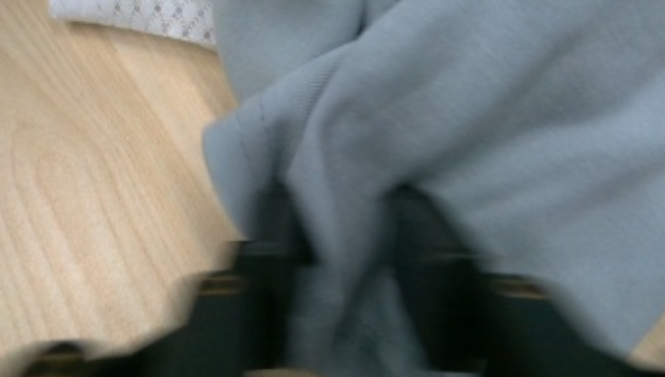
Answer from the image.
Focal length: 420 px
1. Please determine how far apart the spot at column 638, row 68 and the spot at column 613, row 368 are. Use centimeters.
7.6 cm
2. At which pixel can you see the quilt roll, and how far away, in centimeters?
There isn't a quilt roll in this view.
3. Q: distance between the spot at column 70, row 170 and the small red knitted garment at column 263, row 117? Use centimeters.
No small red knitted garment in view, so I can't say.
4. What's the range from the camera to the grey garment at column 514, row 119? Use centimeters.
9.8 cm
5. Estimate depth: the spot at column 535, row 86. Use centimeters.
9.7 cm
